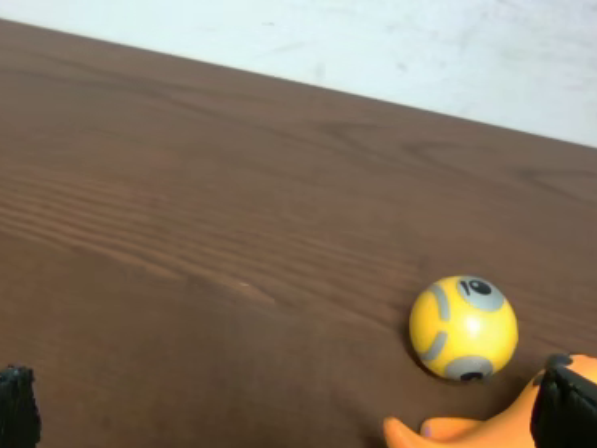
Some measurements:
> Suppose the ball gets bumped rightward in the photo. Does that move it toward the centre?
no
> To push the duck toward the gripper, which side of it should your hand go on, right or left, as seen from the camera?
right
> Reading the photo row by row from the top, which of the duck or the ball would you reach first?
the ball
